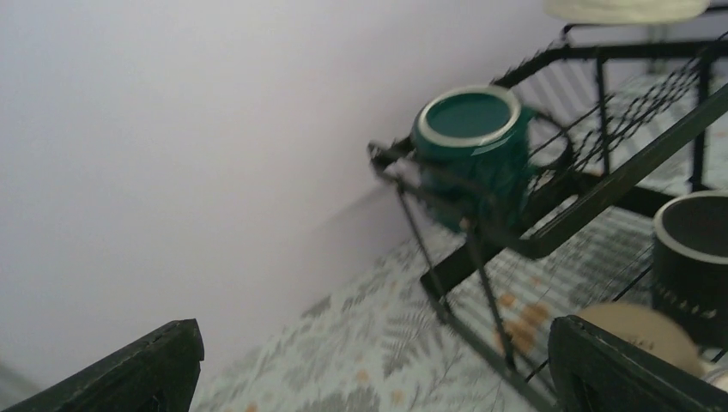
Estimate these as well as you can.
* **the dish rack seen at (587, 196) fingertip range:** 18.3 cm
